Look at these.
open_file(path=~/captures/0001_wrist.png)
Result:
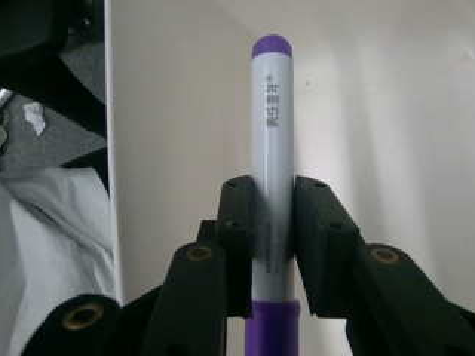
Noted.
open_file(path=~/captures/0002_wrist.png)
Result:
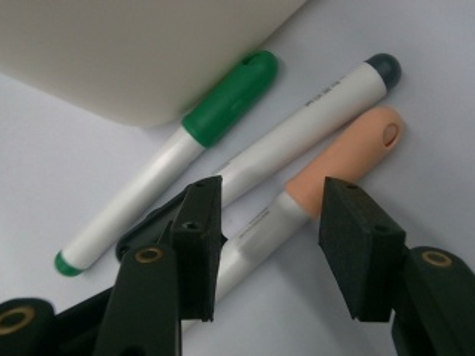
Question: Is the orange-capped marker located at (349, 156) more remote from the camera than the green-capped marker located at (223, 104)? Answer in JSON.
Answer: {"result": false}

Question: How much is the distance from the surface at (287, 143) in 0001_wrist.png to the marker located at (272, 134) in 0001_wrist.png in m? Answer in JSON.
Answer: {"result_m": 0.005}

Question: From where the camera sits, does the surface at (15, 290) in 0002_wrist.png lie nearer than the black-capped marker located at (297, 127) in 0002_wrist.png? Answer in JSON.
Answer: {"result": false}

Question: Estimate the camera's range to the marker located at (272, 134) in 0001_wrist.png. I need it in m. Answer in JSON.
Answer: {"result_m": 0.093}

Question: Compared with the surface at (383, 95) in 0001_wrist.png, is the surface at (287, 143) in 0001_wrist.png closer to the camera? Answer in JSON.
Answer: {"result": true}

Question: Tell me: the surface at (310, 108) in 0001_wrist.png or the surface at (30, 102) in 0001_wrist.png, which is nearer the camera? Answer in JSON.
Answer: {"result": "surface at (310, 108) in 0001_wrist.png"}

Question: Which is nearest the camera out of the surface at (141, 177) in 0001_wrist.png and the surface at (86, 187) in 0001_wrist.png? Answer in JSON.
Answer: {"result": "surface at (141, 177) in 0001_wrist.png"}

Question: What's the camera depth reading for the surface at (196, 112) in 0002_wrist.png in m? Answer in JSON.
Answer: {"result_m": 0.135}

